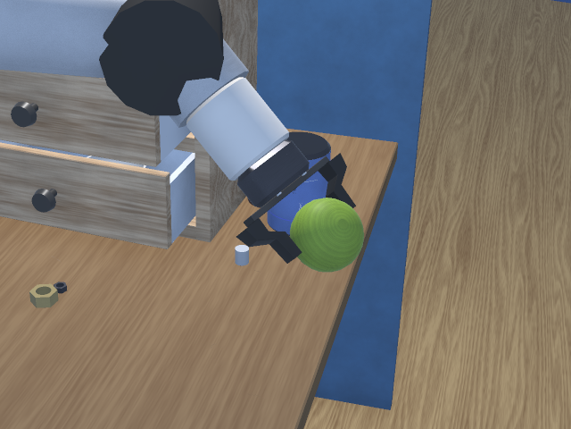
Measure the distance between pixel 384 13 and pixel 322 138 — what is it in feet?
1.51

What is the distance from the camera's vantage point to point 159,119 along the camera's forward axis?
1.07m

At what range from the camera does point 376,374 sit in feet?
6.35

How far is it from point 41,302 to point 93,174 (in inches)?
6.23

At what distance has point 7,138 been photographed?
1.13 meters

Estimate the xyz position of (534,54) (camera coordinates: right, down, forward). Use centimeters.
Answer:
(93.0, -59.8, 378.3)

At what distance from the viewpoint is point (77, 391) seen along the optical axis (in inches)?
37.96

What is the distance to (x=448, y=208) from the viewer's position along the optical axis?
8.850ft

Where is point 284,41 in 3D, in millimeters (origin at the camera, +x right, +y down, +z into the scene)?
(-2, -284, 1665)

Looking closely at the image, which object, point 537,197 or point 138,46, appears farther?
point 537,197

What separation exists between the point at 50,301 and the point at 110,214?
0.13m

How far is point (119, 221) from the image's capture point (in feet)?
3.81

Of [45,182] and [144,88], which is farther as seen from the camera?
[45,182]

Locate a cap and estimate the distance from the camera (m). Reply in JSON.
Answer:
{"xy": [242, 255], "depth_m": 1.162}

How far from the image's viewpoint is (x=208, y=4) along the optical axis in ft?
2.88

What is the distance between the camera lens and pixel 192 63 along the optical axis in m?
0.85

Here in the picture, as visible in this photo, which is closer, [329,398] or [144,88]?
[144,88]

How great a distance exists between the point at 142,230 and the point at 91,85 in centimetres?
18.4
